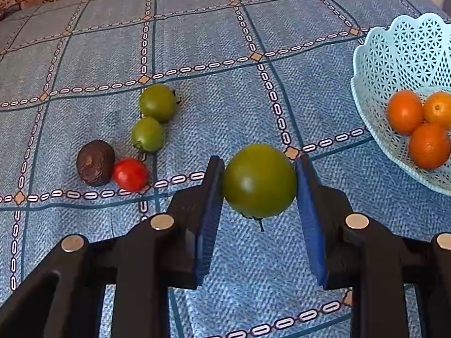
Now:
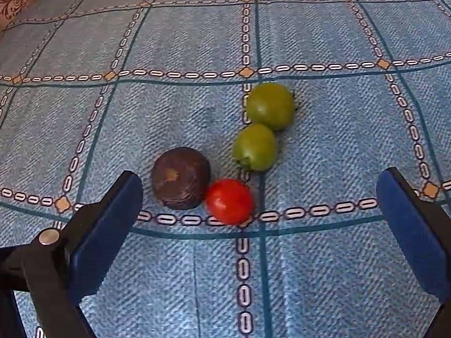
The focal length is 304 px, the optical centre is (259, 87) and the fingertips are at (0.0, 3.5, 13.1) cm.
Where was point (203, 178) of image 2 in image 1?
[109, 160]
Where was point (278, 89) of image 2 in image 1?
[162, 89]
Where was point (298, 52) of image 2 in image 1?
[184, 57]
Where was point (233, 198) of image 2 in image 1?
[132, 171]
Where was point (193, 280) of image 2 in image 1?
[112, 236]
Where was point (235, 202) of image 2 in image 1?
[133, 174]
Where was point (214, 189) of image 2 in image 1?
[117, 166]
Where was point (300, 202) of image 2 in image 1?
[182, 171]
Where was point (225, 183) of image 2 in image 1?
[125, 161]
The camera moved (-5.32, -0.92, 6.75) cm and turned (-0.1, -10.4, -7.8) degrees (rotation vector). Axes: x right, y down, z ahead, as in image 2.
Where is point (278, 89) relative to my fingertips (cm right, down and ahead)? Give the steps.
In image 1: (162, 89)
Lens distortion: too large to triangulate
Estimated depth ≈ 21.1 cm
Right of the camera = (x − centre x) × depth / focal length = (278 − 259) × 21.1 / 304 = 1.3 cm
Down from the camera = (y − centre y) × depth / focal length = (89 − 87) × 21.1 / 304 = 0.1 cm
Offset = (right, down, depth) − fingertips = (1.3, 0.1, 21.1) − (0.0, 3.5, 13.1) = (1.3, -3.4, 8.0) cm
Is that point where the fingertips would close? no
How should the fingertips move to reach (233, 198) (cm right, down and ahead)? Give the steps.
In image 1: (132, 171)
Lens distortion: too large to triangulate
Estimated depth ≈ 16.1 cm
Right of the camera ≈ -1.4 cm
Down from the camera ≈ 6.2 cm
Offset = (right, down, depth) − fingertips = (-1.4, 6.2, 16.1) − (0.0, 3.5, 13.1) = (-1.4, 2.7, 3.0) cm
Is that point where the fingertips would close? no
